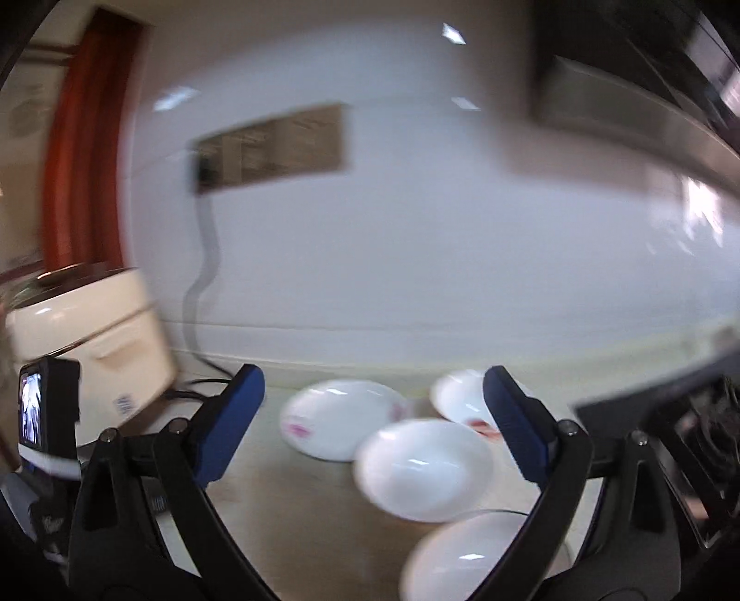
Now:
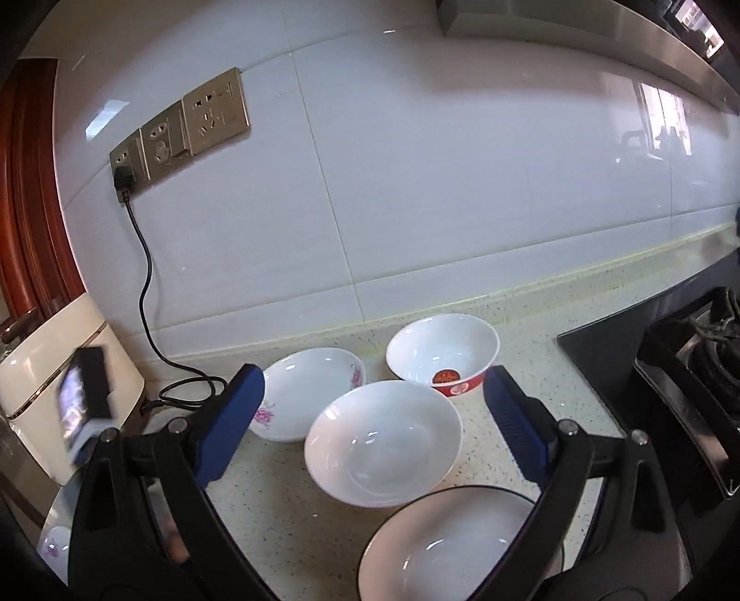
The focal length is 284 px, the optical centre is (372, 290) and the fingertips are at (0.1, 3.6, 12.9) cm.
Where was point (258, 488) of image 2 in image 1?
[291, 497]
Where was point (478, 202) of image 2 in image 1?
[532, 277]
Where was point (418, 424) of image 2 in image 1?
[459, 458]
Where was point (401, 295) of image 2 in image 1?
[449, 347]
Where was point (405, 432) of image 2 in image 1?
[446, 463]
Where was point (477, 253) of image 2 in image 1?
[522, 322]
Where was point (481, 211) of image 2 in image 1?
[533, 285]
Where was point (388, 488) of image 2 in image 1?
[430, 507]
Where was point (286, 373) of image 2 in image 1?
[330, 397]
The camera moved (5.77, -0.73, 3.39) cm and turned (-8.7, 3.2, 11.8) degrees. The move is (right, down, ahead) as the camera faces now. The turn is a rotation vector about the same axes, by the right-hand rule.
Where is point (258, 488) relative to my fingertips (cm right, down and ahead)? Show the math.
Match in image 1: (291, 497)
Lens distortion: too large to triangulate
Depth by eye: about 20.7 cm
Right of the camera: about -11.1 cm
Down from the camera: about 19.2 cm
Offset = (right, down, depth) - fingertips = (-11.1, 19.2, 20.7) - (0.1, 3.6, 12.9) = (-11.2, 15.6, 7.8) cm
Between the fingers? no
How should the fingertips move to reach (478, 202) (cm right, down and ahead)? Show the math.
Match in image 1: (532, 277)
Lens distortion: too large to triangulate
Depth by eye: about 31.5 cm
Right of the camera: about 12.8 cm
Down from the camera: about -10.6 cm
Offset = (right, down, depth) - fingertips = (12.8, -10.6, 31.5) - (0.1, 3.6, 12.9) = (12.7, -14.2, 18.6) cm
Between the fingers? no
